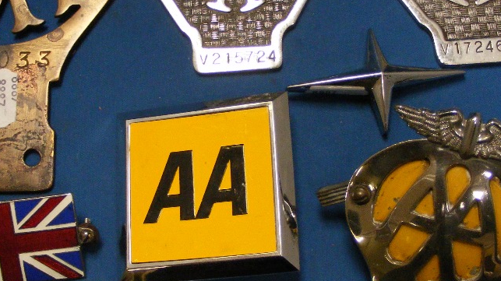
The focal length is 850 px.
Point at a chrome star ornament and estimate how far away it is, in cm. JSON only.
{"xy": [372, 80], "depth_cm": 35.3}
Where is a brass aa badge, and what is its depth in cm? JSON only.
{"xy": [17, 66], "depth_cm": 37.2}
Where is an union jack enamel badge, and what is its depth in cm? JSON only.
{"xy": [8, 242], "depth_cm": 35.5}
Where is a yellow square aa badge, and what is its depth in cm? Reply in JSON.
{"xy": [210, 193], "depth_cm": 34.3}
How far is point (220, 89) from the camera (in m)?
0.368
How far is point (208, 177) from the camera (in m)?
0.344
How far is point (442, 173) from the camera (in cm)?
33.6
